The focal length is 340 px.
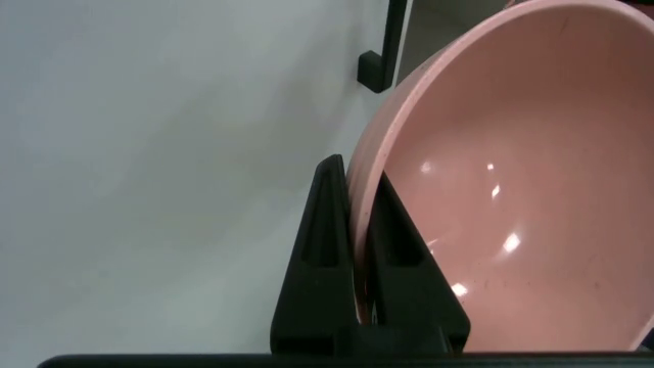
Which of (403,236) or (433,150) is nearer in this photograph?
(403,236)

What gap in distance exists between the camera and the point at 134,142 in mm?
156

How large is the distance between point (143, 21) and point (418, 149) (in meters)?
0.123

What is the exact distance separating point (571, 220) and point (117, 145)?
0.223 m

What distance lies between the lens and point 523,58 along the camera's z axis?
12.5cm

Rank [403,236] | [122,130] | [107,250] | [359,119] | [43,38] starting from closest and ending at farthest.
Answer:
[403,236] → [43,38] → [122,130] → [107,250] → [359,119]

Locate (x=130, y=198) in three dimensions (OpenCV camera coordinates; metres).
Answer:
(-0.102, 0.005, 0.175)

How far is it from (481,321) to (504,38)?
0.130m

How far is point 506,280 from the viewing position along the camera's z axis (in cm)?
17.5

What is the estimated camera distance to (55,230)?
0.159 m

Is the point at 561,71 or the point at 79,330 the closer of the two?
the point at 561,71

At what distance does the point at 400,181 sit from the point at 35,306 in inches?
8.01

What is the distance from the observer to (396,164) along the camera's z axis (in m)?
0.148

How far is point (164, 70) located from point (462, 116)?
13.2 cm

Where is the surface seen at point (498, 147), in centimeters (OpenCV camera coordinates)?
(8.4, -2.0, 16.3)

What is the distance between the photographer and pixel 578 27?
0.359ft

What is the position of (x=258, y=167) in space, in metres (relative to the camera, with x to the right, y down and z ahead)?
(-0.045, -0.015, 0.225)

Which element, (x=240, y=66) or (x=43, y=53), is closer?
(x=43, y=53)

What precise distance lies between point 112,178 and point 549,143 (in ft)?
0.690

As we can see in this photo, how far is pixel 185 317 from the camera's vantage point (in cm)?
28.7

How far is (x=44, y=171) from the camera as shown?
13.9 centimetres

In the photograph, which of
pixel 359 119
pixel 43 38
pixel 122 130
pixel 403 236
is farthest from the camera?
pixel 359 119

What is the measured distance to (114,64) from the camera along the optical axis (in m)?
0.131
